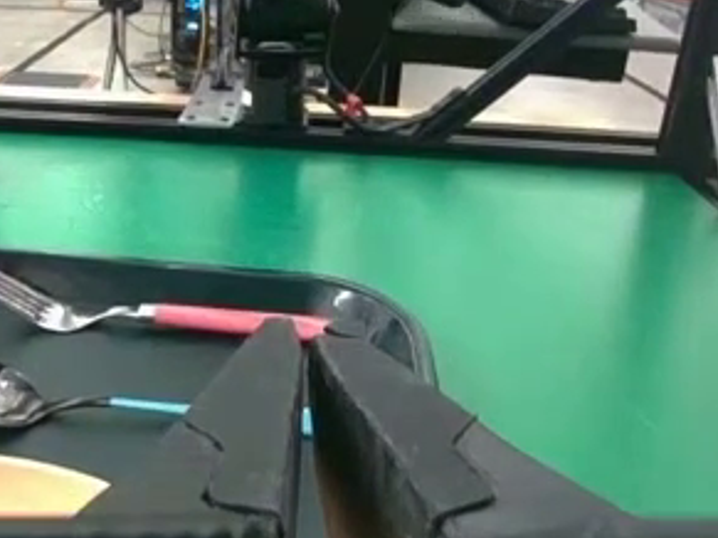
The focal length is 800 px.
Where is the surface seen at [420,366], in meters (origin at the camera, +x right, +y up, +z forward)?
(0.028, -0.048, 0.409)

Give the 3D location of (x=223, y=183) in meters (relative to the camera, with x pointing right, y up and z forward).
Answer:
(-0.119, 0.074, 0.684)

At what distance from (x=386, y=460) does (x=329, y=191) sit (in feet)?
2.042

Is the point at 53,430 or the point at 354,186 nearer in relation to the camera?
the point at 53,430

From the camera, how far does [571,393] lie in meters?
0.443

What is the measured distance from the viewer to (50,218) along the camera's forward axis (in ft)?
1.918

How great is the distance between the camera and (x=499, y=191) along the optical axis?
2.369ft

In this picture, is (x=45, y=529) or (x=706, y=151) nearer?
(x=45, y=529)

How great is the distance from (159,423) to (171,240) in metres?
0.225

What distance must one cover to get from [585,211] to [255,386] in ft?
2.120

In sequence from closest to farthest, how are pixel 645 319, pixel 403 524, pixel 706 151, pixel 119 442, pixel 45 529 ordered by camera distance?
pixel 45 529, pixel 403 524, pixel 119 442, pixel 645 319, pixel 706 151

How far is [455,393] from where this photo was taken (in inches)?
16.98

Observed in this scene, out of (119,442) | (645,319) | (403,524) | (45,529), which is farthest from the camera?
(645,319)

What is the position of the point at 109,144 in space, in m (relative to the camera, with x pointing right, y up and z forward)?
(-0.245, 0.122, 0.754)

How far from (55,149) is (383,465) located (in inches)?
29.08

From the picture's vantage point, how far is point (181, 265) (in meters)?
0.465

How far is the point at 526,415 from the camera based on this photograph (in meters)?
0.420

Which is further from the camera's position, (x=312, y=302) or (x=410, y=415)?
(x=312, y=302)

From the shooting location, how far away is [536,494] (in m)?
0.065

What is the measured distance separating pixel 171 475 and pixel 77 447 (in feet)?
1.018

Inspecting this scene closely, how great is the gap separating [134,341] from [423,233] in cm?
26.2

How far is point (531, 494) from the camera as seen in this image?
0.211 ft

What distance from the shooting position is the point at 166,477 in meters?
0.062
